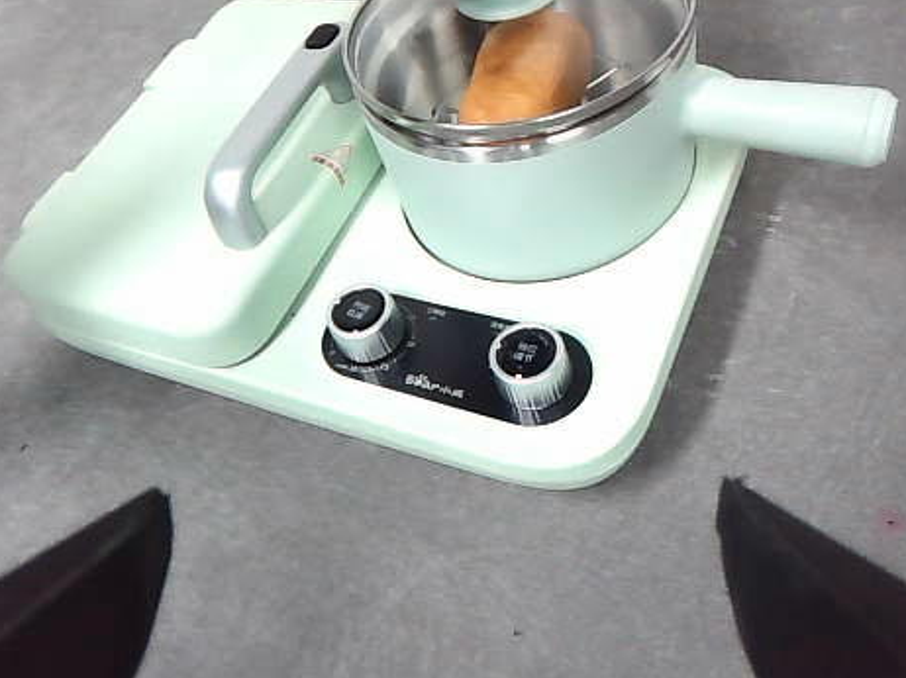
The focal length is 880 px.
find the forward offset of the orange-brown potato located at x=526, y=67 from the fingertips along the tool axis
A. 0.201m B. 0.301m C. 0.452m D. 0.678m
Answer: B.
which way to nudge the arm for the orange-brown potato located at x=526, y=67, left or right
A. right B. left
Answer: A.
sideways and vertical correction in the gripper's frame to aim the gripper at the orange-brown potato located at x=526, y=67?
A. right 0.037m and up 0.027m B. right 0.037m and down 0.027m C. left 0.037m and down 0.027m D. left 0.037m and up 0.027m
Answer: A.
